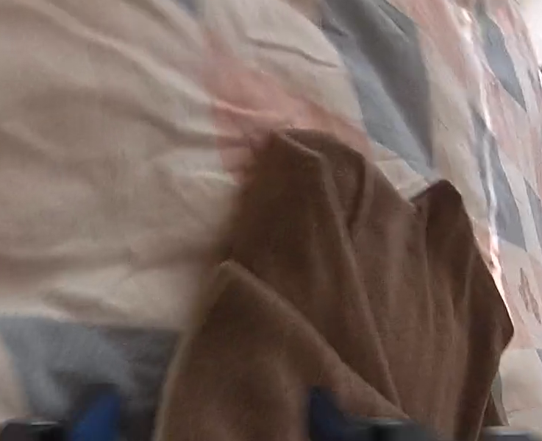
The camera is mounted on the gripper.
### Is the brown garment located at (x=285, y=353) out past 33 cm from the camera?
no

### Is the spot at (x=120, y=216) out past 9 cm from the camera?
yes

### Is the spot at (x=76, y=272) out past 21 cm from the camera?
no

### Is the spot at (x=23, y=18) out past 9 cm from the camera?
yes

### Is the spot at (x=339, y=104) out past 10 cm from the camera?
yes

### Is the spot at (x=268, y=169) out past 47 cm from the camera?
no

